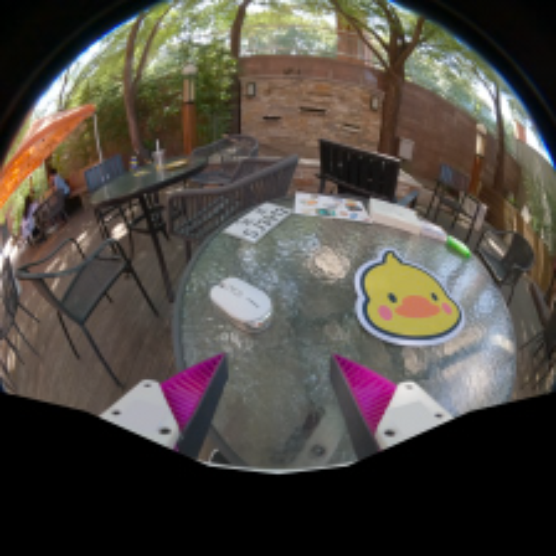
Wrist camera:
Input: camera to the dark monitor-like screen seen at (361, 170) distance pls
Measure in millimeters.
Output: 954
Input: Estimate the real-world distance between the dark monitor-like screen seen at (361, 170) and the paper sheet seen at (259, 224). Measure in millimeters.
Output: 791
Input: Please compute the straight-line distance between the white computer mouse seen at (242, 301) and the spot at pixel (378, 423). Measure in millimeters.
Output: 239
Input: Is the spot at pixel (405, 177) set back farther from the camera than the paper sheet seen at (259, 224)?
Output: yes
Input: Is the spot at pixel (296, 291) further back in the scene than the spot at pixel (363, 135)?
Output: no
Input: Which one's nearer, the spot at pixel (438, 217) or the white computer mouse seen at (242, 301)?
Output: white computer mouse seen at (242, 301)
